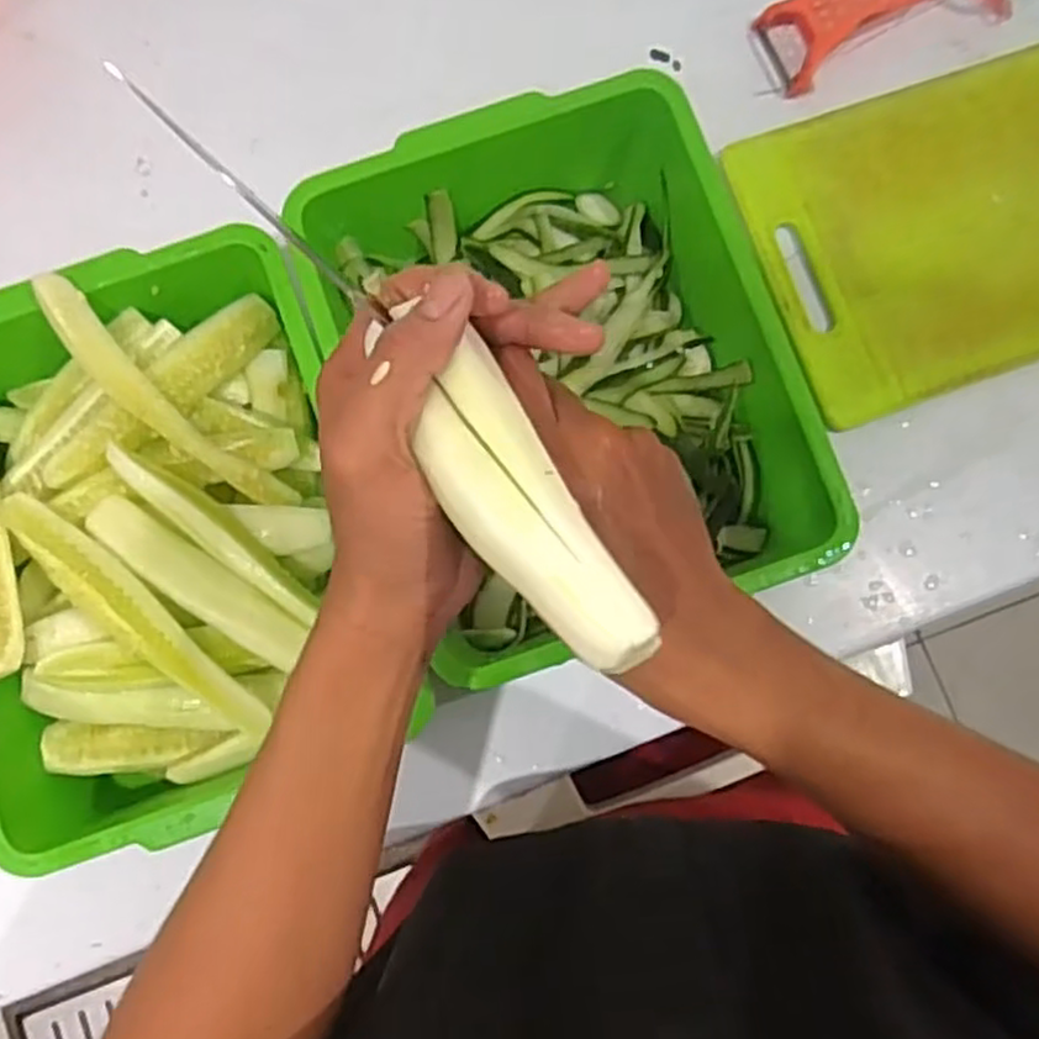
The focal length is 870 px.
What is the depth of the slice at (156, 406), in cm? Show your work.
Edges: (32, 279), (271, 503)
Physical size: about 18.0 cm
Apparent size = sqrt((271 - 32)^2 + (503 - 279)^2) = 328 px
Depth = focal length * physical size / apparent size = 870 * 18.0 / 328 = 47.7 cm
